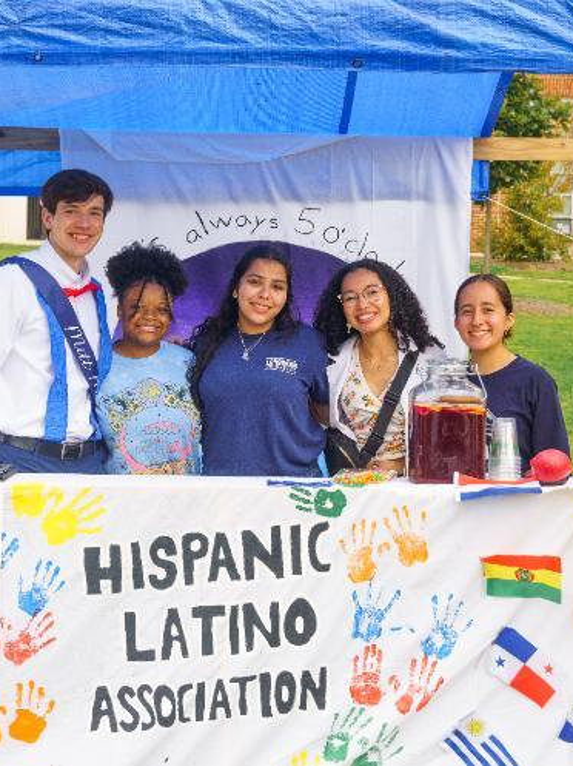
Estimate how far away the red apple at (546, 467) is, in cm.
344.5
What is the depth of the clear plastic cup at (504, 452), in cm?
350.2
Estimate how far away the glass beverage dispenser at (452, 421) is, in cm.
353.9
